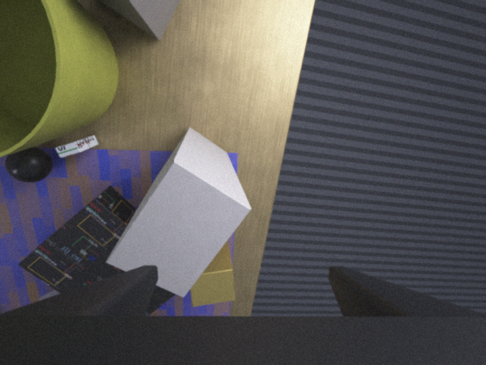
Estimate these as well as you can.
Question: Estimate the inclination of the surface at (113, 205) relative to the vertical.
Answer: 0 deg.

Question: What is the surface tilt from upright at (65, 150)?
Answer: 90 deg.

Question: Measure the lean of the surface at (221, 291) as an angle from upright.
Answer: 90 deg.

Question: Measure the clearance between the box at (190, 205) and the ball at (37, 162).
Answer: 11.8cm.

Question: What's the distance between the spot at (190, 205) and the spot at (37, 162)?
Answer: 23.7cm.

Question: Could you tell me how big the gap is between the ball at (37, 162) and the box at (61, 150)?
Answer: 3.0cm.

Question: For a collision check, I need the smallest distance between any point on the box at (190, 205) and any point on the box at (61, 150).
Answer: 8.0cm.

